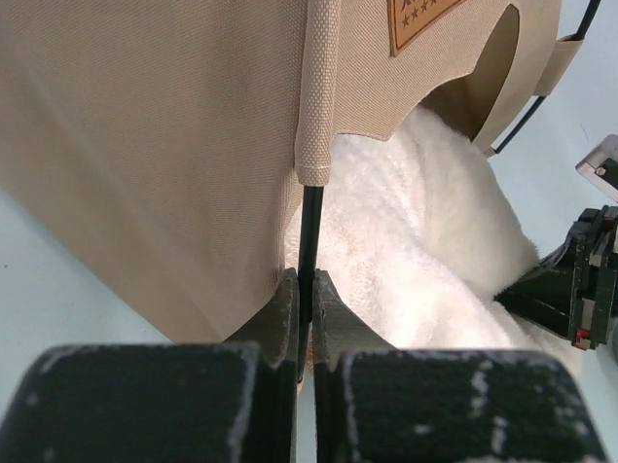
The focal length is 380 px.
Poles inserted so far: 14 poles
Operator: What's the camera depth reading for the fabric sleeve at pixel x=317, y=94? Reply in plain English.
Robot: Its depth is about 4.1 in.
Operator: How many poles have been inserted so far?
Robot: So far, 14 poles have been inserted.
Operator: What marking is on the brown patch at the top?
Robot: The brown patch has a row of small stars on it.
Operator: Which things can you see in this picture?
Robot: Tan fabric, black rods, fluffy white material, black grippers, pale surface
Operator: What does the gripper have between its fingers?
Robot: A thin black rod
